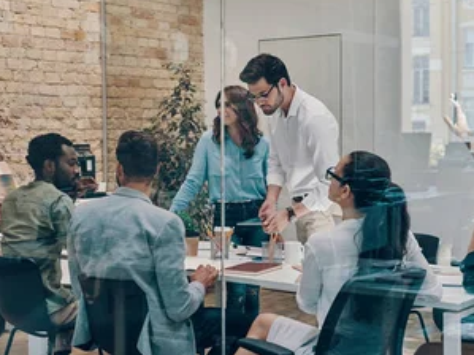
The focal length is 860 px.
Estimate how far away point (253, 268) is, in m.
2.896
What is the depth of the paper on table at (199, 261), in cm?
310.9
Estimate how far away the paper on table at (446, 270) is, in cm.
249.0
